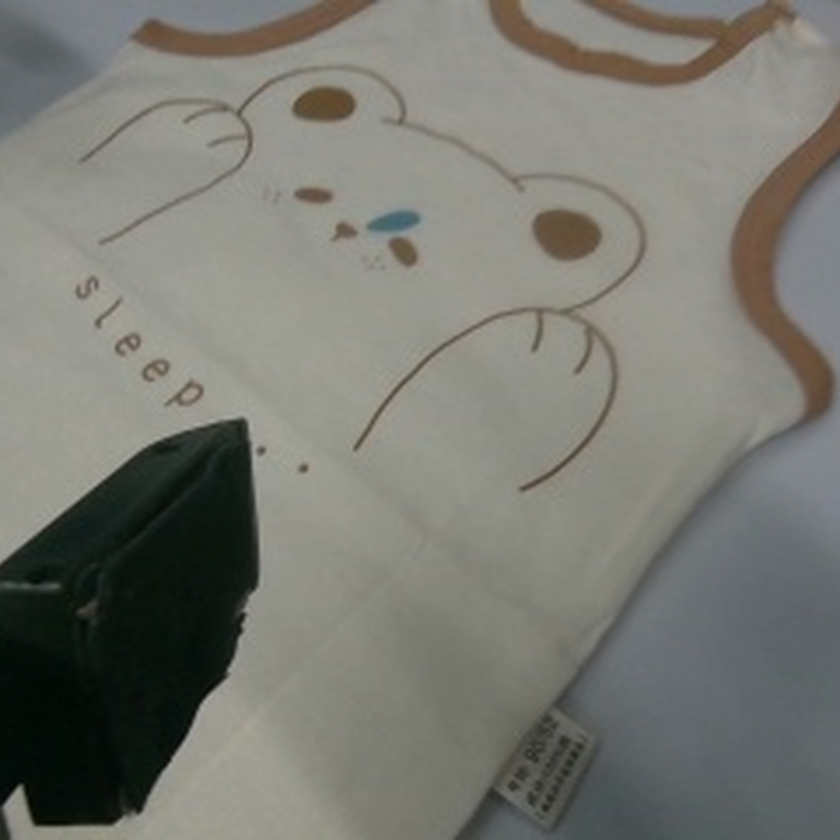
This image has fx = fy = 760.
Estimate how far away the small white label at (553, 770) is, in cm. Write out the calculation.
Actual size ≈ 1.2 cm
Endpoints: (518, 749), (575, 784)
Apparent size = √((575 − 518)² + (784 − 749)²) = 67 px
Distance = focal length × actual size / apparent size = 760 × 1.2 / 67 = 13.6 cm
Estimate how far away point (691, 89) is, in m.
0.269
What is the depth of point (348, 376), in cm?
20.1
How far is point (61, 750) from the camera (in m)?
0.062
